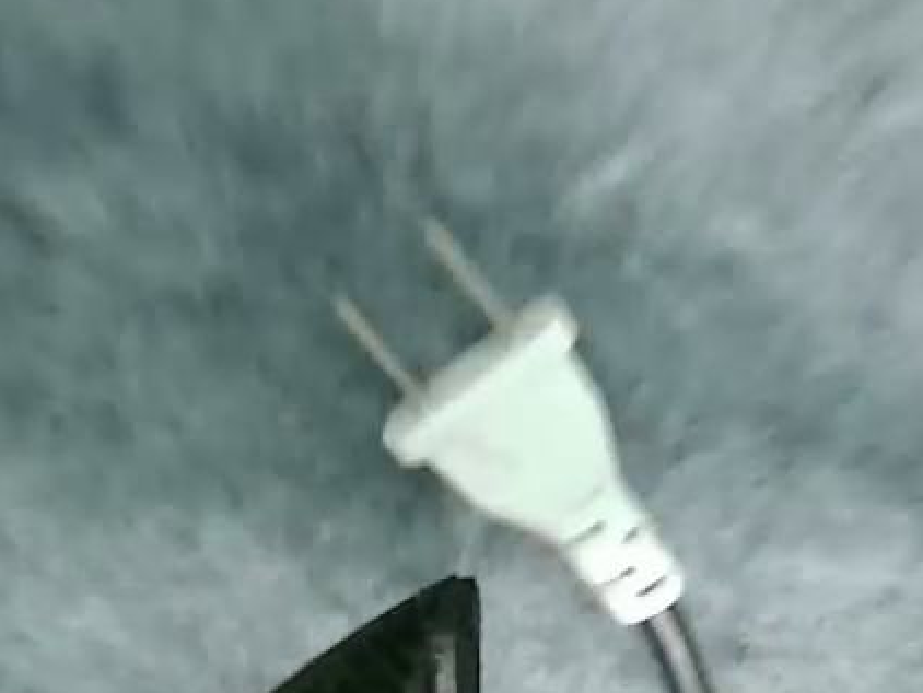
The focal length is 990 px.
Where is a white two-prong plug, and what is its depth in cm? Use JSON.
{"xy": [508, 423], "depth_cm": 11.1}
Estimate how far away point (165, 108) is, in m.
0.11
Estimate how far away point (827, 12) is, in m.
0.11
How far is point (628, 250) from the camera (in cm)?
11.7
